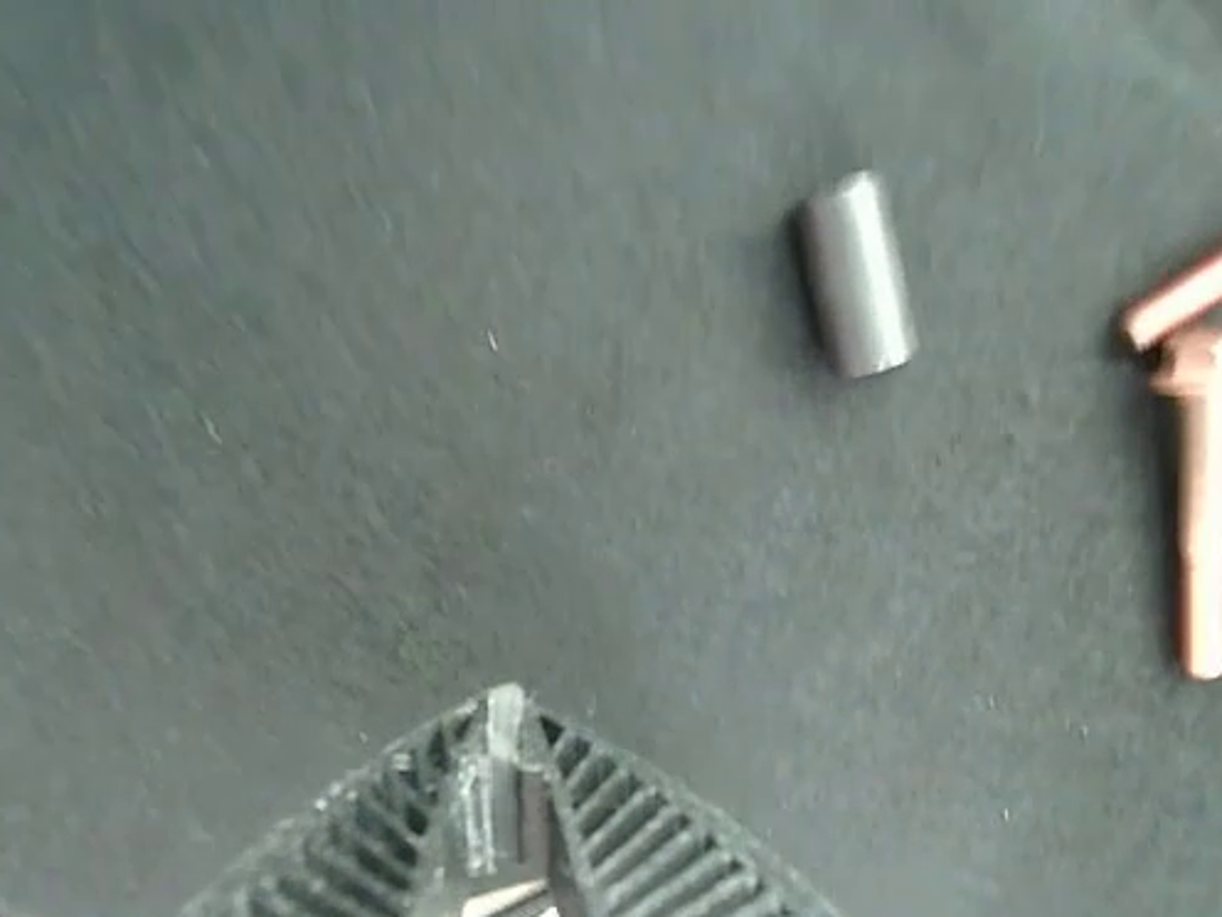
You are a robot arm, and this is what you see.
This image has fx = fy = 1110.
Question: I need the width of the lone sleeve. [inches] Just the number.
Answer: 0.7

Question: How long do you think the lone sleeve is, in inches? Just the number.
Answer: 1.5

